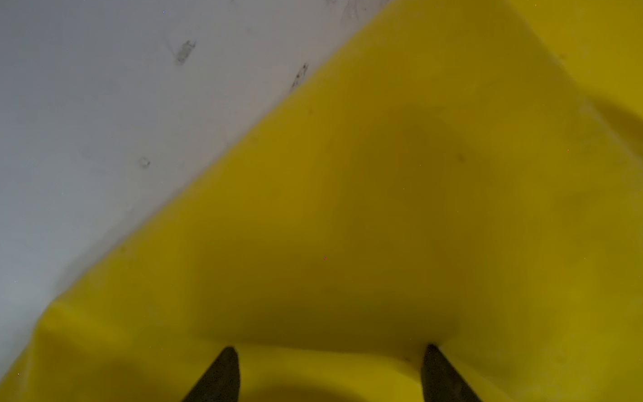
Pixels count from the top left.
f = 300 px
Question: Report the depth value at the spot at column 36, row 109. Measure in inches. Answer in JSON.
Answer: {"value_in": 3.8}

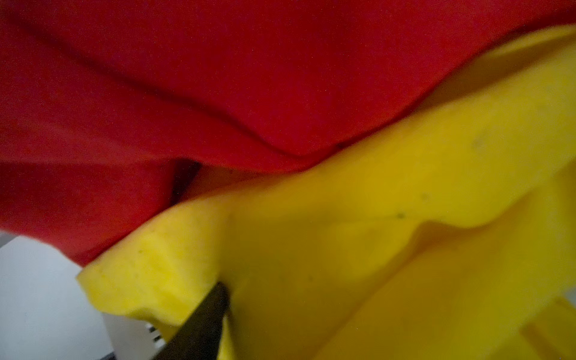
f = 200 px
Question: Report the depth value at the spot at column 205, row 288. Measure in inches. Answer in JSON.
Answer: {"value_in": 3.8}

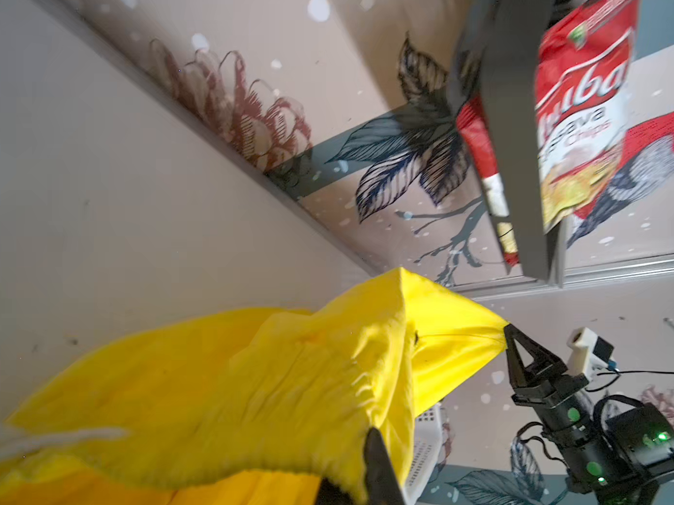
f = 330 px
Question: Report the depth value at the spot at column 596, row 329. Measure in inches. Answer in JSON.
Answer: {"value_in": 29.7}

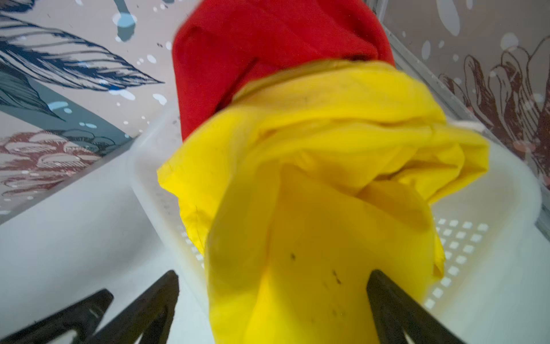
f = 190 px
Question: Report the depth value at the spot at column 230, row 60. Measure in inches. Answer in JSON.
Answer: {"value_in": 5.2}

